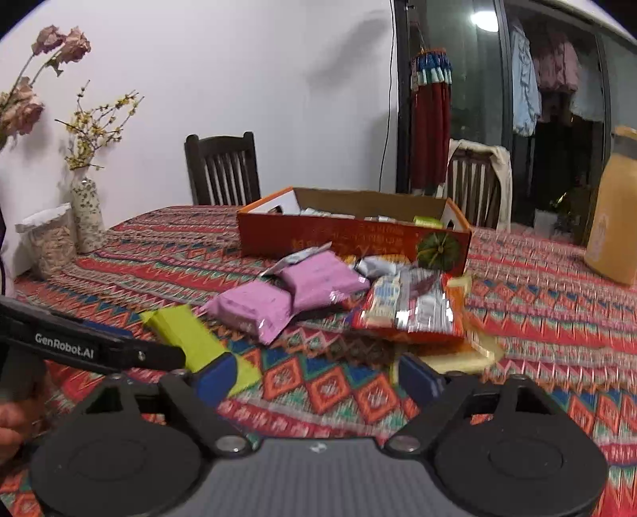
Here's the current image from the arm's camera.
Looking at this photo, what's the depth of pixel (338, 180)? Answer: I'd say 1876 millimetres.
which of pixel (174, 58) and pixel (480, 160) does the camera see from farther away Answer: Probably pixel (480, 160).
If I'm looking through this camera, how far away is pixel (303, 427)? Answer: Close to 176 millimetres.
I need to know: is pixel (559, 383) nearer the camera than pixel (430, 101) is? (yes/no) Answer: yes
